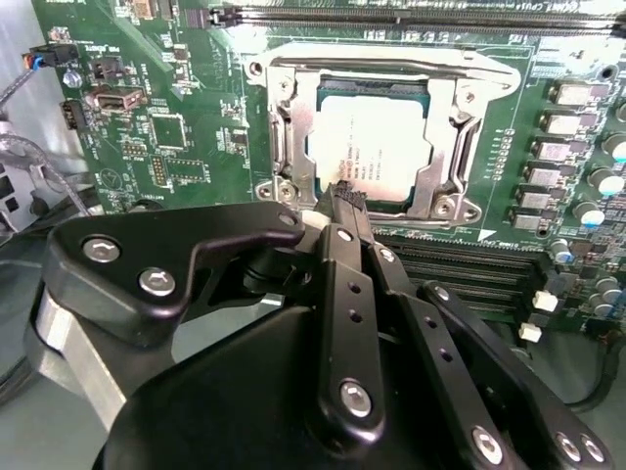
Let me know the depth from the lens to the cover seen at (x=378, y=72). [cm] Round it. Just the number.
14
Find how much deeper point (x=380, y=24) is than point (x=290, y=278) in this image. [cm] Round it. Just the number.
2
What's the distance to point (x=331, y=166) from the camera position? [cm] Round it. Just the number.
16
